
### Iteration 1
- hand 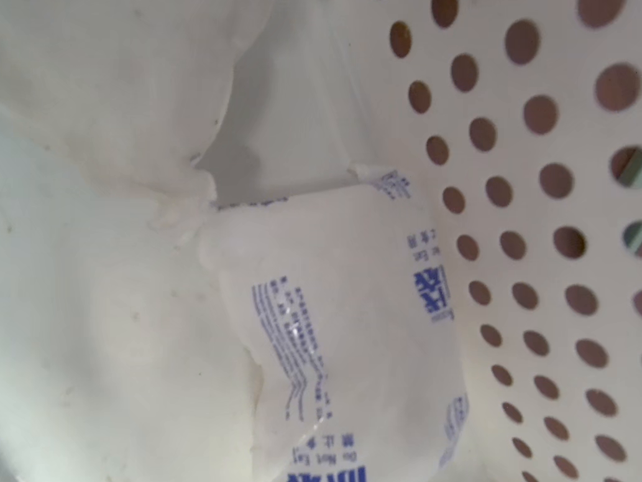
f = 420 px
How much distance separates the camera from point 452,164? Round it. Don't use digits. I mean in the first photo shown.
Thirteen centimetres

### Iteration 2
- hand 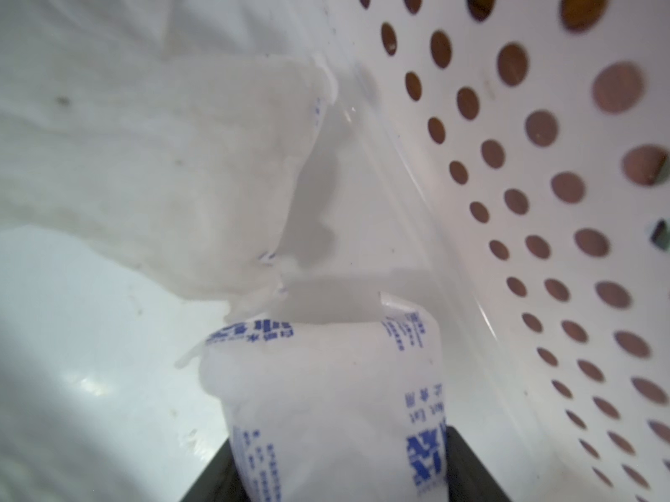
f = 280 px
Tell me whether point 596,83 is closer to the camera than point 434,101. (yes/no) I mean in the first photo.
Yes
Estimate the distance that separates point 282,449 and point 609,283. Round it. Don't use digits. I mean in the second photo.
Nine centimetres
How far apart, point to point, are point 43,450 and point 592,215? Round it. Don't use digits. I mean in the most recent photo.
Eighteen centimetres
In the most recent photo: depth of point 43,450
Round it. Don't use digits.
Nine centimetres
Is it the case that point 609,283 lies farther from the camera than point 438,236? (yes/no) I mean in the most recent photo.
No
